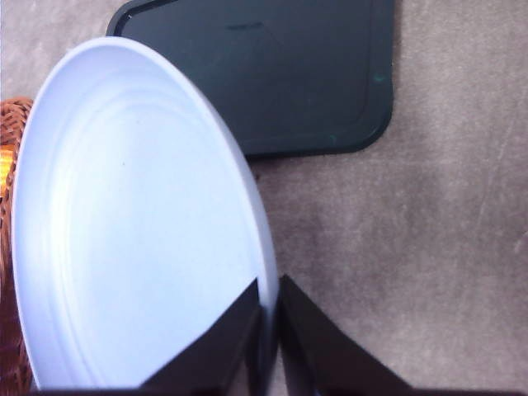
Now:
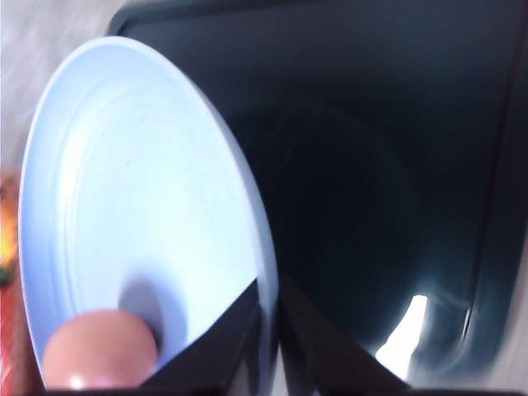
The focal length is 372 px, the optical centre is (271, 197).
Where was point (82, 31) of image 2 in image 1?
[98, 23]
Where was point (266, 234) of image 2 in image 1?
moved
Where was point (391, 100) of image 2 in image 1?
out of view
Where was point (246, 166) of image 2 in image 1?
moved
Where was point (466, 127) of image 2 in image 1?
out of view
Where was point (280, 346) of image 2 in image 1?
on the gripper
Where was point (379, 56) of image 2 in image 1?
out of view
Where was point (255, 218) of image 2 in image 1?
moved
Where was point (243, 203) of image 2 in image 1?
moved
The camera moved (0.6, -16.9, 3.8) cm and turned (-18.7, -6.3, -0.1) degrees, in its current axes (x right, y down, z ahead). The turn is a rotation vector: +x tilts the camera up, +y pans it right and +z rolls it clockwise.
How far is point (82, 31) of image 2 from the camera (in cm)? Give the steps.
Match in image 1: (98, 23)
Lens distortion: small
Without the rotation = (98, 23) rotated by (18.7, 6.3, 0.1) degrees = (111, -144)
Disparity in y = -144 - 31 = -175 px
Pixels from centre = -144 - 197 = -341 px
Depth = (focal length × move down - pixels from centre × move ahead) / disparity = (372 × (-16.9) - (-341) × 3.8) / (-175) = (-6286.8 - (-1295.8)) / (-175) = -4991 / (-175) = 28.5 cm
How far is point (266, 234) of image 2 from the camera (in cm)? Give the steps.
Match in image 1: it moved, so can't triangulate
Depth ≈ 9.7 cm
